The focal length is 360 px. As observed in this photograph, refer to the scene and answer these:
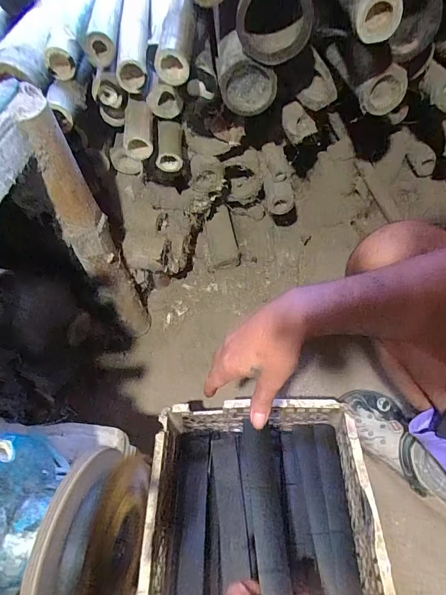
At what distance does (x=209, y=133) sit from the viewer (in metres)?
0.707

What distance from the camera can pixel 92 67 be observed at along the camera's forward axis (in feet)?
1.893

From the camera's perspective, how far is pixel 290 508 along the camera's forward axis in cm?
55.9

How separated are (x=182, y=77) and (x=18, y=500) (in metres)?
0.521

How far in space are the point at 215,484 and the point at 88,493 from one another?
0.363m

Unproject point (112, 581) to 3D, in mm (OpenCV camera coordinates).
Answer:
(-83, 214, 274)

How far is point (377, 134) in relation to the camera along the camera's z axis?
0.909 m

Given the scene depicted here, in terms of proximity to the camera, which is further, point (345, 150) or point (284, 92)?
point (345, 150)

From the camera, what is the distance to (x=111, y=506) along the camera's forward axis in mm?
291

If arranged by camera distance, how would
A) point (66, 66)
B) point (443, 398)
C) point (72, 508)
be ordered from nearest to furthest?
1. point (72, 508)
2. point (443, 398)
3. point (66, 66)

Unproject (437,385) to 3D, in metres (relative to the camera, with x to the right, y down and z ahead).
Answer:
(0.231, 0.094, 0.391)

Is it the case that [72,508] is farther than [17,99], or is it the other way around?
[17,99]

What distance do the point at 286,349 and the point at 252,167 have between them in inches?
22.56

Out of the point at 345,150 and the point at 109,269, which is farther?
the point at 345,150

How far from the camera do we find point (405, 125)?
2.895 feet

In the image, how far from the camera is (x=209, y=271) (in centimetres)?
90.8

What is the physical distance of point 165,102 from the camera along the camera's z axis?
0.610 m

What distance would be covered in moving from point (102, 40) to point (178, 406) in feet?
1.896

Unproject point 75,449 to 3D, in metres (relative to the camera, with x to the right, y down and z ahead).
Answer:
(-0.184, 0.189, 0.455)

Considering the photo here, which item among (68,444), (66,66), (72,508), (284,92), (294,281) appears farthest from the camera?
(294,281)

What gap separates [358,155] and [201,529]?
92.0 centimetres

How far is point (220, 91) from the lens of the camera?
0.575 m

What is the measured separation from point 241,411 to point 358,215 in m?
0.660
